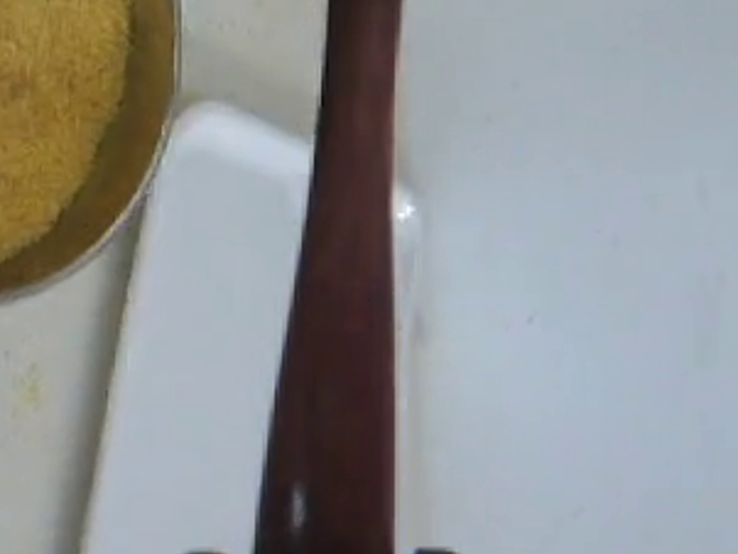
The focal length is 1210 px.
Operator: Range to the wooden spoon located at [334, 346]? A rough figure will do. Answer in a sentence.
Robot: In this image, the depth of the wooden spoon located at [334, 346] is roughly 4 inches.
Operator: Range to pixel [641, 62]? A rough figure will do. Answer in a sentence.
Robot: In this image, the depth of pixel [641, 62] is roughly 20 inches.
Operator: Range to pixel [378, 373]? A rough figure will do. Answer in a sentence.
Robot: In this image, the depth of pixel [378, 373] is roughly 4 inches.
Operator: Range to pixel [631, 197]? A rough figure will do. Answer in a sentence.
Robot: In this image, the depth of pixel [631, 197] is roughly 21 inches.
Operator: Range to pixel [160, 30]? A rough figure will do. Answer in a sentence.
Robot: In this image, the depth of pixel [160, 30] is roughly 14 inches.
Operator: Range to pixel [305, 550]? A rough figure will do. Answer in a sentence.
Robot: In this image, the depth of pixel [305, 550] is roughly 4 inches.
